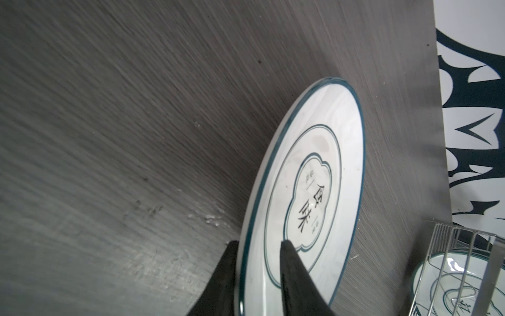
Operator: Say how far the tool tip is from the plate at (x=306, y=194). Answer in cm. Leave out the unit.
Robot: 8.3
